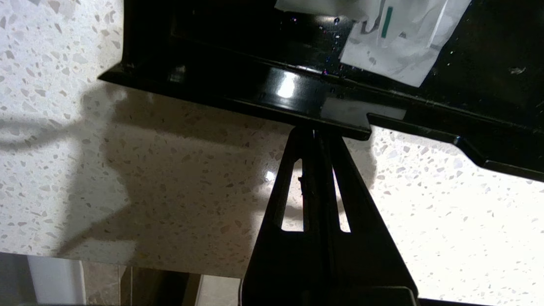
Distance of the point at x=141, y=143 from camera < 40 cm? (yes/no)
Yes.

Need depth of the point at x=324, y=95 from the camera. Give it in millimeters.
Approx. 118 mm.

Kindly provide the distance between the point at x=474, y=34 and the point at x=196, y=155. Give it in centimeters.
Approx. 13.6 cm.

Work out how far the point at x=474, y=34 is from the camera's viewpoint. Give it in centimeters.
Approx. 12.5 cm.

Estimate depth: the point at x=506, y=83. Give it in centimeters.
Approx. 13.6 cm.

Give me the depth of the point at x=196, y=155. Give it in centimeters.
Approx. 16.5 cm.

